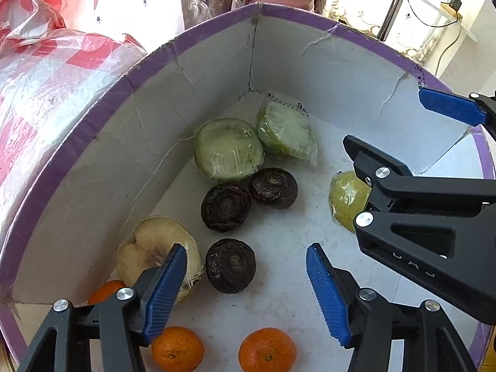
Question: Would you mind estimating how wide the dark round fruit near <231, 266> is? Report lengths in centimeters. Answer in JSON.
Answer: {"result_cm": 3.7}

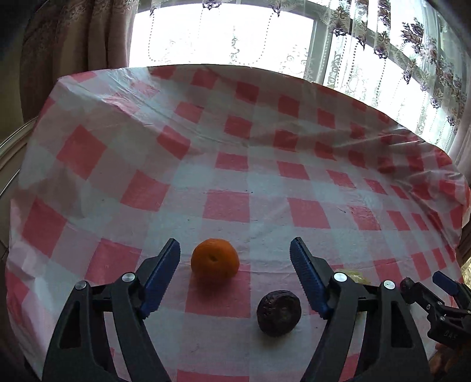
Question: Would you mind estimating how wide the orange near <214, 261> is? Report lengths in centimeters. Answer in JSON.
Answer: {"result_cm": 4.1}

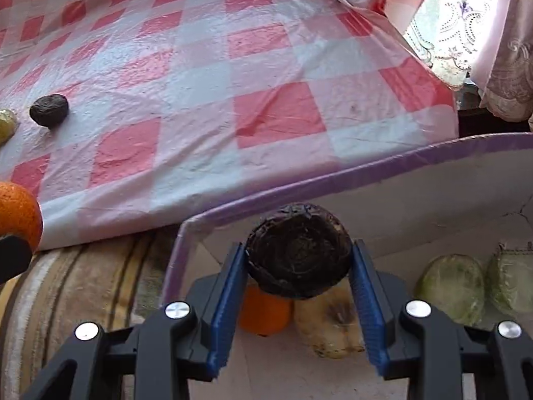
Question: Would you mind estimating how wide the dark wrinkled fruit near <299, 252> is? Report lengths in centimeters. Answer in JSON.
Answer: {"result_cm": 3.8}

